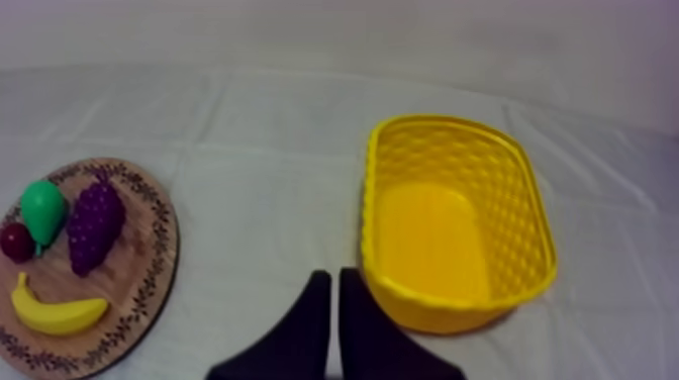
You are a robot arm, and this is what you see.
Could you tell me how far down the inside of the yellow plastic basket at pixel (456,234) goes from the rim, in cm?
10.7
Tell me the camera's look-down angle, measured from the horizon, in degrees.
53
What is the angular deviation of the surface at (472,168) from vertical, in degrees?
12
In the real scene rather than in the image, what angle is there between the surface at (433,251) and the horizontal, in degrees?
0
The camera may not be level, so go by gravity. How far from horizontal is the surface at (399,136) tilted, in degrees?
86
